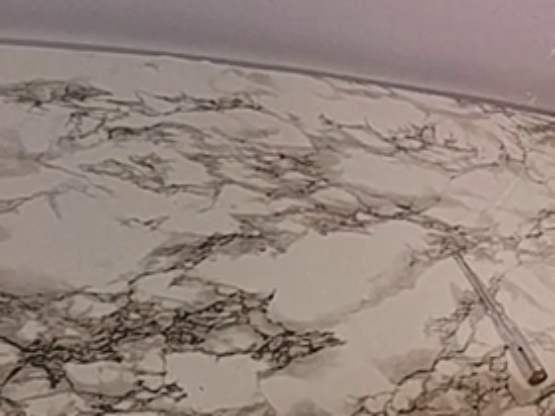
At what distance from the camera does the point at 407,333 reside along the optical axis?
468 mm

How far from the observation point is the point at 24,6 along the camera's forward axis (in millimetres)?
558

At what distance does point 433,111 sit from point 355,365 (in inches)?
15.64

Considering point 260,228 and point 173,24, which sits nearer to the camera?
point 260,228

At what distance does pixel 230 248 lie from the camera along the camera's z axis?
0.462 m

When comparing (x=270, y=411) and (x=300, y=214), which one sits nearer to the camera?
(x=270, y=411)

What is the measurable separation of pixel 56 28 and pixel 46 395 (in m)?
0.379

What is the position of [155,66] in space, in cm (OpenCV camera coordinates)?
(-11.1, -13.0, 59.6)

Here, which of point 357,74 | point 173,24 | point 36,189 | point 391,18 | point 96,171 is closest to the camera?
point 36,189

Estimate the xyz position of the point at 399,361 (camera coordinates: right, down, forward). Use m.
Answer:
(0.084, 0.104, 0.444)

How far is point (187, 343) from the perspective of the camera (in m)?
0.392

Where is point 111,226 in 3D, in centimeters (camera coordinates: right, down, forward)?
(-11.0, 1.2, 43.6)

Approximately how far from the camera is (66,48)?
579mm

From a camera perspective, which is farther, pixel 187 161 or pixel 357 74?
pixel 357 74

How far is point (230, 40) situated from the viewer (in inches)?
26.21

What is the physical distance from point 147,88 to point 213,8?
0.406 feet

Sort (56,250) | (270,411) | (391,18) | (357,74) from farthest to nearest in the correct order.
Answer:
(357,74) → (391,18) → (56,250) → (270,411)

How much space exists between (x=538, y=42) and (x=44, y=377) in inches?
29.16

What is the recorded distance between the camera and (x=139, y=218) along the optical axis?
1.480 ft

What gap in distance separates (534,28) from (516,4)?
0.057 m

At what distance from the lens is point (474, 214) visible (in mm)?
615

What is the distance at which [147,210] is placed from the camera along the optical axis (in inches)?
18.11

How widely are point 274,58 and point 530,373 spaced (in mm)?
414
